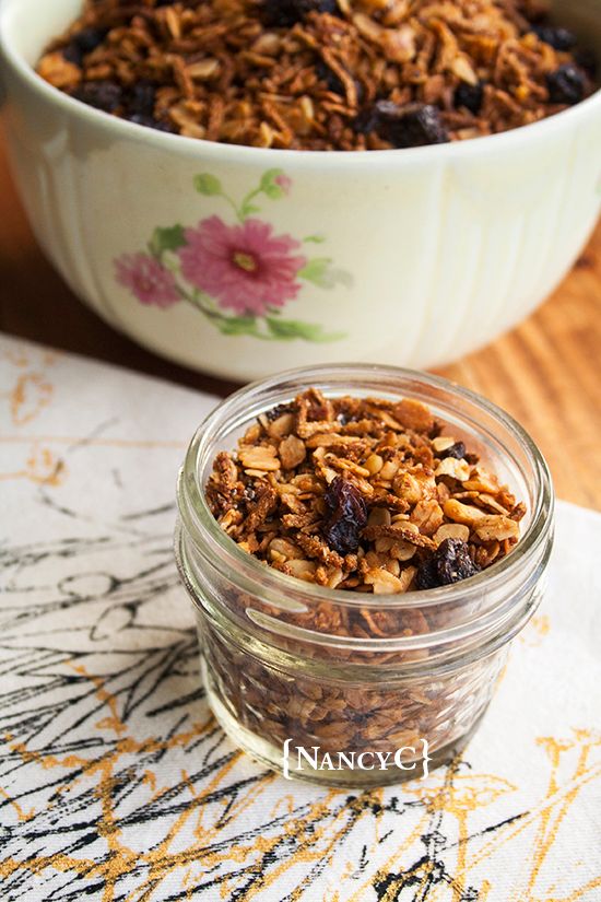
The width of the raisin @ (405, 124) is 1 centimeter.
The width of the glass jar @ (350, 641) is 7 centimeters.
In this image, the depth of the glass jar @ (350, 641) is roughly 28 centimeters.
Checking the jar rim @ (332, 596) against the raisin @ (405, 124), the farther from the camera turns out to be the raisin.
